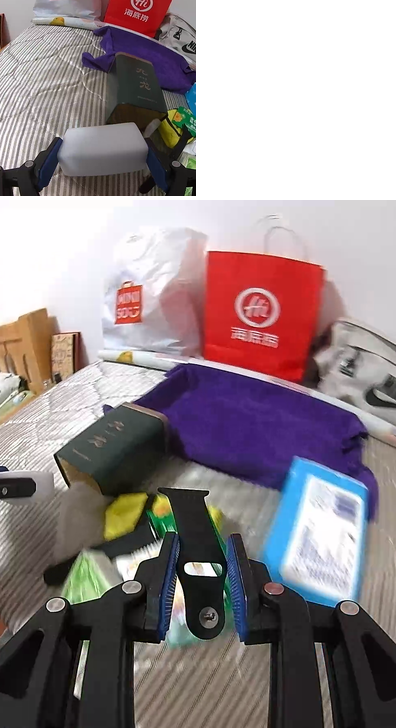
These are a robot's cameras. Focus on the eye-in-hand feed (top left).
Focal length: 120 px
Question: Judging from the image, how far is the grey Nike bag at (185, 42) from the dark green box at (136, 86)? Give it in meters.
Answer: The Euclidean distance from the grey Nike bag at (185, 42) to the dark green box at (136, 86) measures 0.475 meters.

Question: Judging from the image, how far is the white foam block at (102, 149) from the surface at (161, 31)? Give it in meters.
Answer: The Euclidean distance from the white foam block at (102, 149) to the surface at (161, 31) measures 0.553 meters.

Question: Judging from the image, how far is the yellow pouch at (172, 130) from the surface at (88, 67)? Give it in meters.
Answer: The Euclidean distance from the yellow pouch at (172, 130) to the surface at (88, 67) measures 0.205 meters.

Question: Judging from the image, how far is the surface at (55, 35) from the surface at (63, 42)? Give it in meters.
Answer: The Euclidean distance from the surface at (55, 35) to the surface at (63, 42) measures 0.057 meters.

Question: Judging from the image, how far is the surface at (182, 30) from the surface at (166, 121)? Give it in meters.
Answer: The Euclidean distance from the surface at (182, 30) to the surface at (166, 121) measures 0.466 meters.

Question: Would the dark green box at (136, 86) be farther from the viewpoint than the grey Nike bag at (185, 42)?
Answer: no

